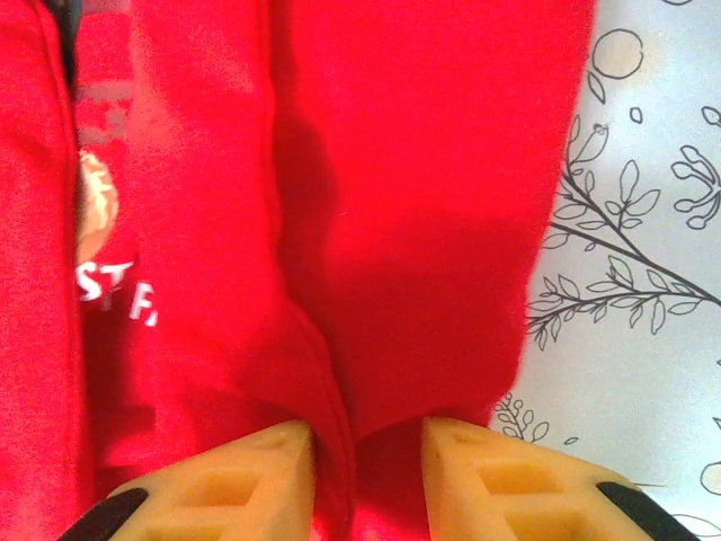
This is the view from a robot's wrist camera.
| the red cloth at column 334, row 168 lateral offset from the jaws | 0.7 cm left |
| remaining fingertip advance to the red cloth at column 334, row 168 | 2.5 cm |
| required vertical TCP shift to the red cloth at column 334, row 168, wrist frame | 5.1 cm up |
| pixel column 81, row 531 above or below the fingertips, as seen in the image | below |
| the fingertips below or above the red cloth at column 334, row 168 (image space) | below |
